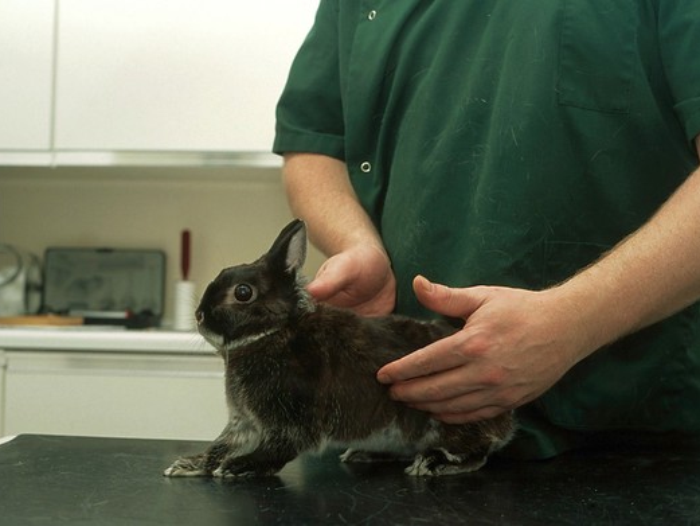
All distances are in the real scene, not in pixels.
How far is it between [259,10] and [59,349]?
3.48 feet

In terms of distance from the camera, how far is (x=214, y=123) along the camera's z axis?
7.92ft

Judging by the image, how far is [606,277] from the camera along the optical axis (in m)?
0.84

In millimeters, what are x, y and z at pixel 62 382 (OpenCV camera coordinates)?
(-696, 289, 2089)

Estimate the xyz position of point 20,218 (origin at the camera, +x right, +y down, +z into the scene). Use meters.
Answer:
(-1.08, -0.15, 2.84)

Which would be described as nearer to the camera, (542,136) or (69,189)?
(542,136)

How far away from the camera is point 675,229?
845 mm

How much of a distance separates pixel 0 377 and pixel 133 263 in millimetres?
689

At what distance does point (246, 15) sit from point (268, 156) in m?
0.40

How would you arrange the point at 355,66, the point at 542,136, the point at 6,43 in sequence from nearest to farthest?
the point at 542,136 → the point at 355,66 → the point at 6,43

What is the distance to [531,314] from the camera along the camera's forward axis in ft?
2.67

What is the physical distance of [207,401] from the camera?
206 centimetres

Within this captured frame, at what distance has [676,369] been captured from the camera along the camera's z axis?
99 cm

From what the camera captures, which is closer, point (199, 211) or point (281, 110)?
point (281, 110)

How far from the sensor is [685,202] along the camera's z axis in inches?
33.6

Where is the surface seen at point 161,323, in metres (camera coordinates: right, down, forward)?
(-0.59, 0.19, 2.68)

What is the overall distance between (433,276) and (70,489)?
1.60ft

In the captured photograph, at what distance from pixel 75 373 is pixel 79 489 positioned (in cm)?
138

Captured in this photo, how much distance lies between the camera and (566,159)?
983 mm

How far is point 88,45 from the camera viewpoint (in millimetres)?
2456

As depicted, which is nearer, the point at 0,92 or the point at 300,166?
the point at 300,166

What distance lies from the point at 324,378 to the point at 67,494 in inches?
9.9

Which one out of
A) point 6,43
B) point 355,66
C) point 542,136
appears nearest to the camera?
point 542,136
